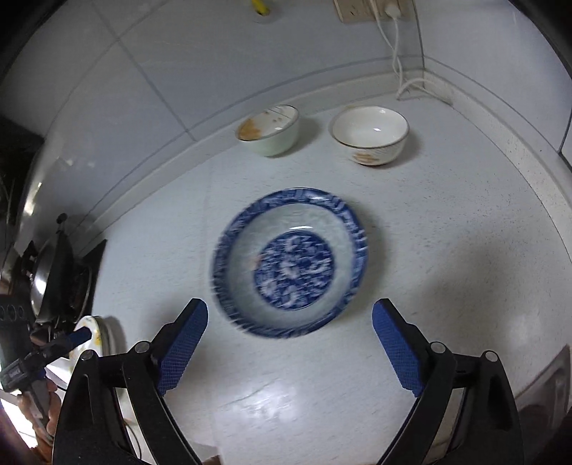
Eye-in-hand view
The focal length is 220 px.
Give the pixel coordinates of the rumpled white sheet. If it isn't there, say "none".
none
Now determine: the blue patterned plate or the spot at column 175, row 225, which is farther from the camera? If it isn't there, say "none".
From the camera's viewpoint, the farther of the blue patterned plate and the spot at column 175, row 225 is the spot at column 175, row 225.
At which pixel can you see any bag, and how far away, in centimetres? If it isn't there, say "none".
none
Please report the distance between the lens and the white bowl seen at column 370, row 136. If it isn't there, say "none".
From where the picture was taken, the white bowl seen at column 370, row 136 is about 33.5 centimetres away.
